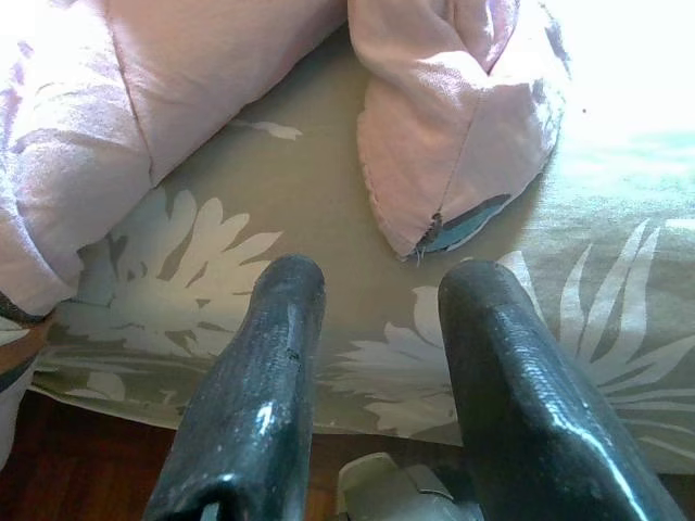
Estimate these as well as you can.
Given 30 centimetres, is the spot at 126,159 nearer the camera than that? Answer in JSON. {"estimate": true}
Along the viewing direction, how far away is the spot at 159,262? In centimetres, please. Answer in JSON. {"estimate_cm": 17.4}
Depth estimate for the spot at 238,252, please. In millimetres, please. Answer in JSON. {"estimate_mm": 173}
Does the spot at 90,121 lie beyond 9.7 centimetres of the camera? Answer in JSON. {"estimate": true}
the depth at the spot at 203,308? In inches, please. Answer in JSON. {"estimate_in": 7.1}
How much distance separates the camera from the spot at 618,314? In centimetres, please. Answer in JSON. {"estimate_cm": 17.0}
